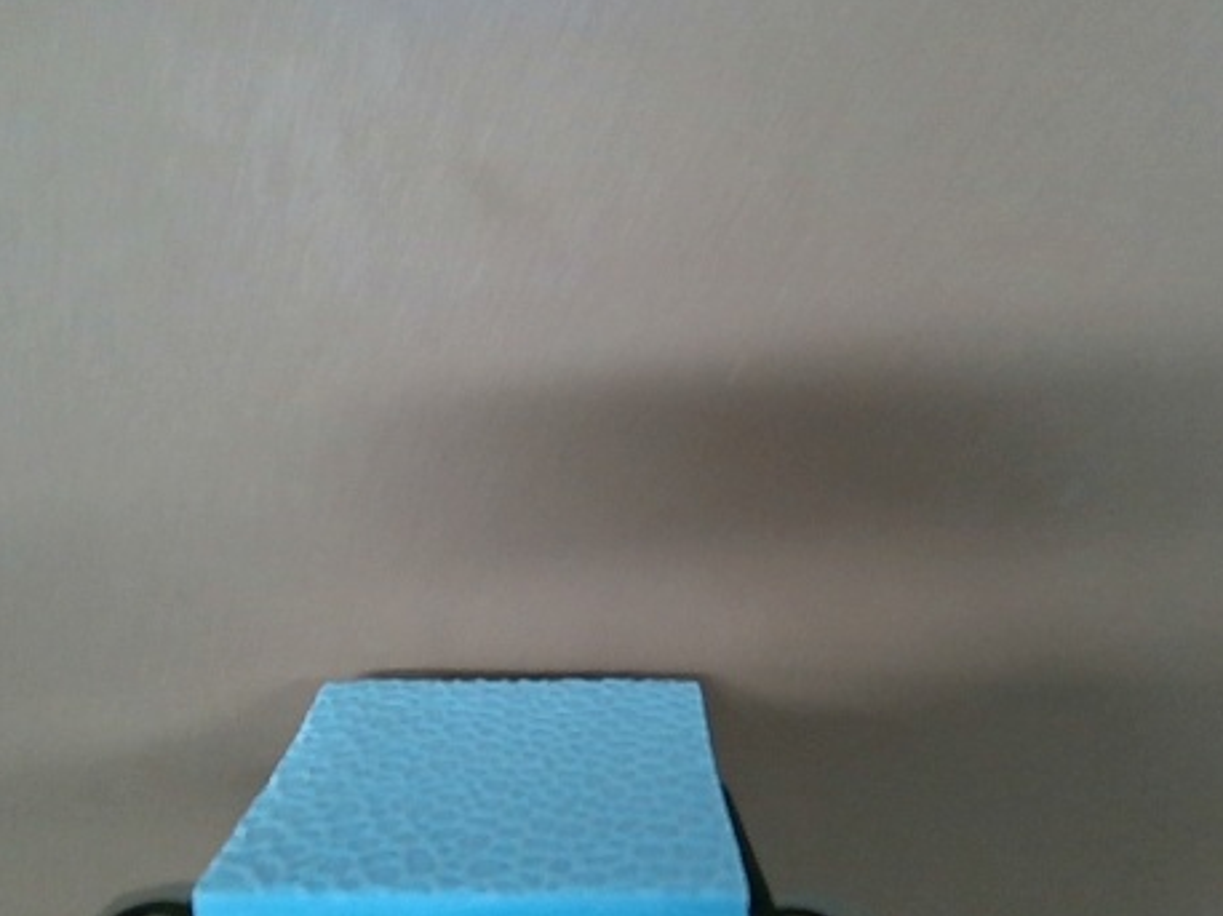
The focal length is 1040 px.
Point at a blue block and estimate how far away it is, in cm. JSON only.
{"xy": [479, 893], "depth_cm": 11.0}
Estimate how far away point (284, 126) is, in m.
0.158
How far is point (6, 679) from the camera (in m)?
0.171
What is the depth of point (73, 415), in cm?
16.7
